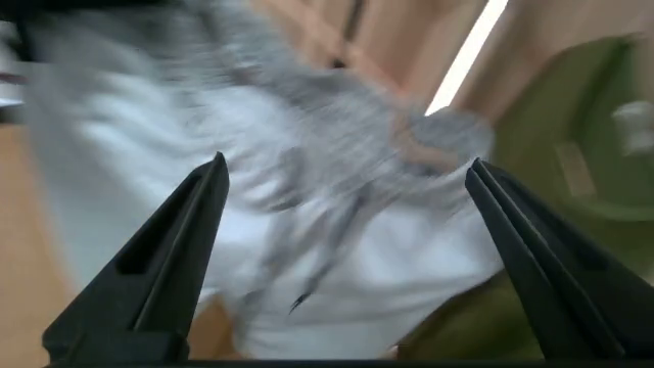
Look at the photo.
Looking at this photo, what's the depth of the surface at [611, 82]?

350mm.

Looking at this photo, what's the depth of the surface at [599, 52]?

383mm.

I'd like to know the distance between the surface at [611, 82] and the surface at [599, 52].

57mm.

